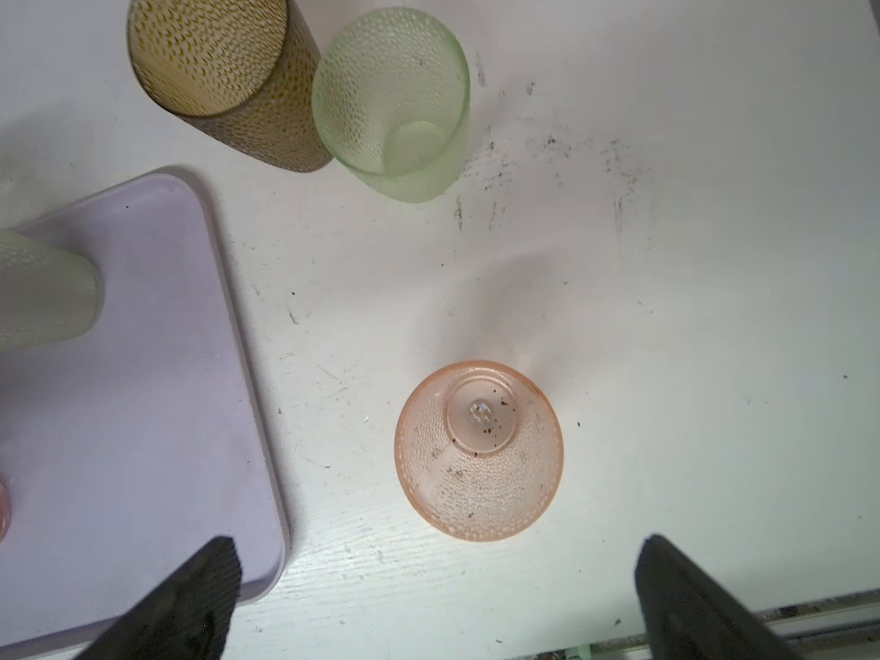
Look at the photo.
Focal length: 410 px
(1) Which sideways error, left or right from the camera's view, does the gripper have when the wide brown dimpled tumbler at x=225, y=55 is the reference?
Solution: right
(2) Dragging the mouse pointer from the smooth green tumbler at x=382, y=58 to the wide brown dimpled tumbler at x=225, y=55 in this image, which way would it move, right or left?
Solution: left
